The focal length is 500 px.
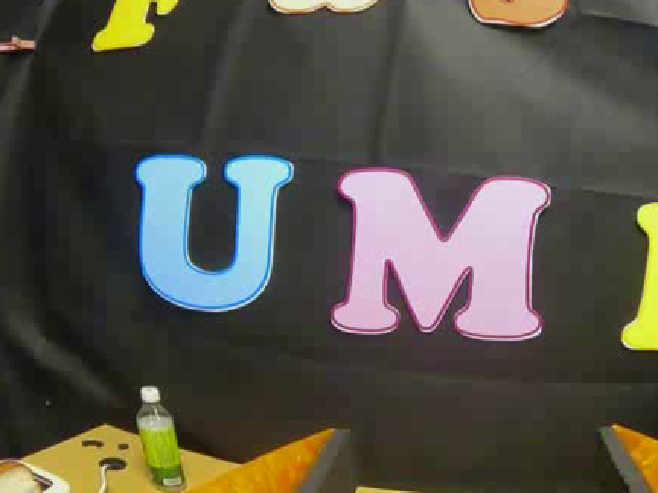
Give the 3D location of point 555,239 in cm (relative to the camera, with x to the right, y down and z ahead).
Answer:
(37.6, -1.2, 77.5)

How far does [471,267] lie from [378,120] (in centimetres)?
33.6

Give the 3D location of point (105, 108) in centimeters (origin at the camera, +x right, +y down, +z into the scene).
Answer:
(-52.1, -33.1, 100.3)

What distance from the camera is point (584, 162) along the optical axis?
2.529ft

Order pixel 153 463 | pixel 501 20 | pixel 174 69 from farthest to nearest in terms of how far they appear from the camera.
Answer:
1. pixel 174 69
2. pixel 501 20
3. pixel 153 463

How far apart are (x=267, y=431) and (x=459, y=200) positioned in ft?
1.981

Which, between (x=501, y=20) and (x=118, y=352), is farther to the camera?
(x=118, y=352)

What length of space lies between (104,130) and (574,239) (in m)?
0.988

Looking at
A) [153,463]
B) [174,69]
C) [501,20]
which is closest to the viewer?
[153,463]

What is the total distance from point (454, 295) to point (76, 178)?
851 mm

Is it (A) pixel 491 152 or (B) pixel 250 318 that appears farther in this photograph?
(B) pixel 250 318

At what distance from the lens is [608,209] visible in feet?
2.483

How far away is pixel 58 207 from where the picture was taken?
102.7 centimetres

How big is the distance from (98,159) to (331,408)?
29.52 inches

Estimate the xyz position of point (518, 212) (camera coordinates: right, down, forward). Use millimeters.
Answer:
(311, -65, 782)

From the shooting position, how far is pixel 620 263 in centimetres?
74.8

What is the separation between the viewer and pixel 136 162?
0.973m

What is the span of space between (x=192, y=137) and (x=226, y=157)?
0.310ft

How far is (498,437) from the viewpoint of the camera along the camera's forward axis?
782 mm

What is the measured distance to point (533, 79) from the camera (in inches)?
31.55

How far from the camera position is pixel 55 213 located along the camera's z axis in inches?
40.57

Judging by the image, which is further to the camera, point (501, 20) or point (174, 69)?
point (174, 69)

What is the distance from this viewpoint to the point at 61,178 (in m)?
1.024
